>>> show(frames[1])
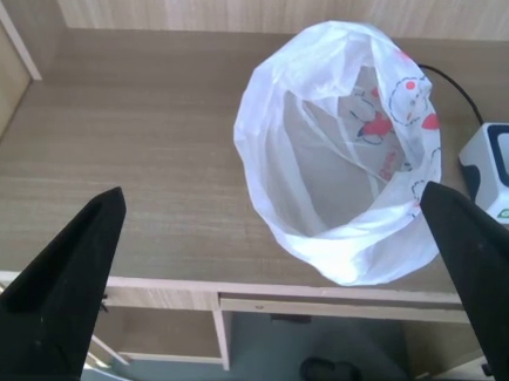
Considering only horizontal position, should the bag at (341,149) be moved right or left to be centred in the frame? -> left
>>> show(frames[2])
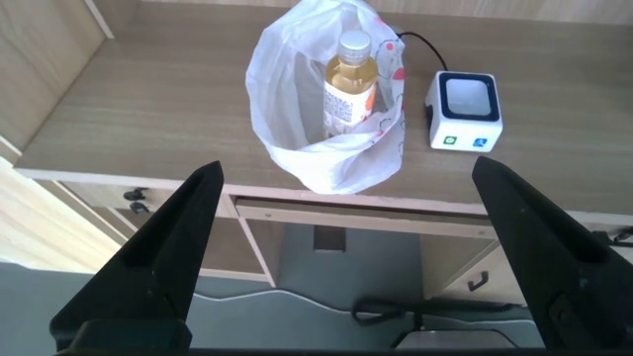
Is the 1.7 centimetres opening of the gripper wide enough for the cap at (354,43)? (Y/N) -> N
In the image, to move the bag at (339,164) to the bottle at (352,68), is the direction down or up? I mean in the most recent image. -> up
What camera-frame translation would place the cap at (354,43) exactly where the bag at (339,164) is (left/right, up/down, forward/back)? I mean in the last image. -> left by 1.3 centimetres; down by 13.6 centimetres; forward by 5.5 centimetres
